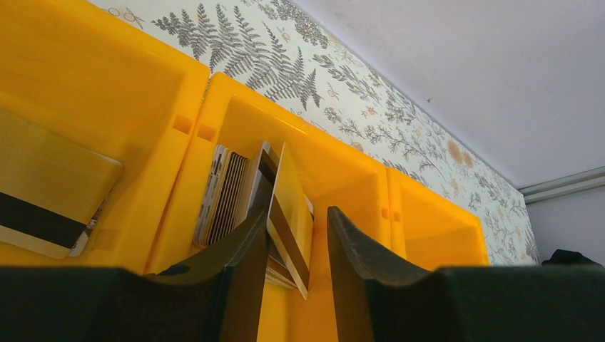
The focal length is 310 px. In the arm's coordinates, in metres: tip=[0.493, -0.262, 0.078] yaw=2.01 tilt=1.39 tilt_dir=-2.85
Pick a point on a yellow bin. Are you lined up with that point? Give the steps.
Yellow bin: at (101, 85)
Going straight down, the gripper lands at: (288, 217)
Gap right in the image ≈ -0.093 m
Gap up in the image ≈ 0.048 m
Image right, in the arm's axes = (cos(yaw), sin(yaw)) = (cos(2.01), sin(2.01)) = (-0.425, 0.905)
Image up, in the arm's axes = (-sin(yaw), cos(yaw)) = (-0.905, -0.425)
Move = gap right * image right + gap up * image up = -0.093 * (-0.425, 0.905) + 0.048 * (-0.905, -0.425) = (-0.004, -0.105) m
Goal = tip + move = (0.493, -0.262) + (-0.004, -0.105) = (0.489, -0.367) m
Length of the move = sqrt((-0.004)^2 + (-0.105)^2) = 0.105 m
Lined up (within 0.02 m)? 0.105 >= 0.02, so no
